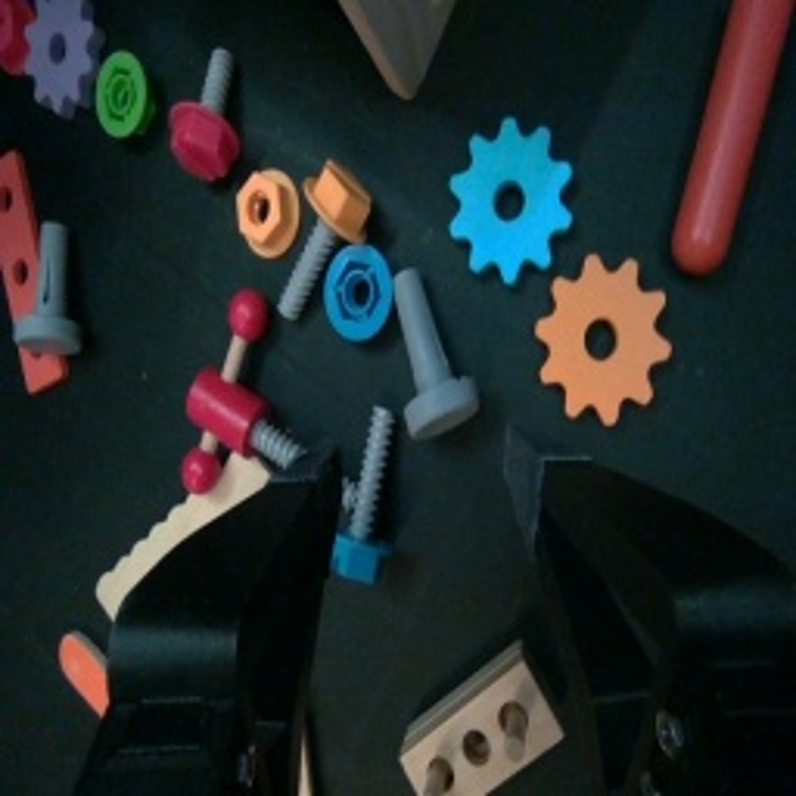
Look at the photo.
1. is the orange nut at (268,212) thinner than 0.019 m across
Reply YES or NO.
NO.
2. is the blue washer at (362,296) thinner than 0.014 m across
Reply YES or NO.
NO.
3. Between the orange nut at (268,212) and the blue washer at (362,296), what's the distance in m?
0.065 m.
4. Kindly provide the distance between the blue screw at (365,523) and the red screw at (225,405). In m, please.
0.083 m.
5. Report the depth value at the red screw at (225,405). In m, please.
0.242 m.
